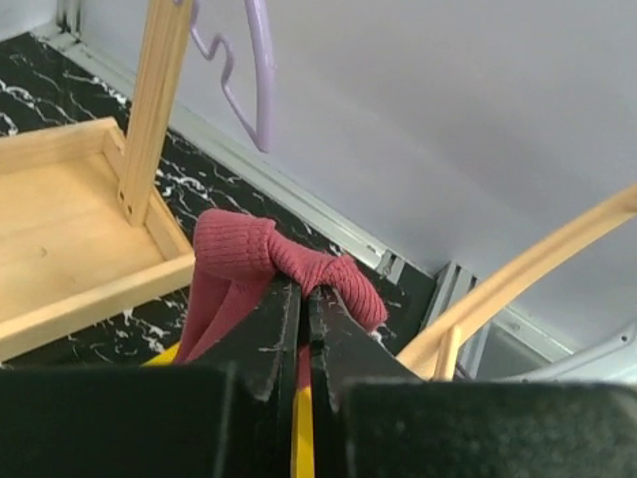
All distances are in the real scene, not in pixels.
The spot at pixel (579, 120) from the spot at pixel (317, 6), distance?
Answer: 0.348 m.
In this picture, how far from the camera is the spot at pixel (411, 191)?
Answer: 0.782 m.
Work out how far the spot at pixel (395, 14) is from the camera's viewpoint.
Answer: 0.625 m.
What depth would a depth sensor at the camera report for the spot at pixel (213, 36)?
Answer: 0.749 m.
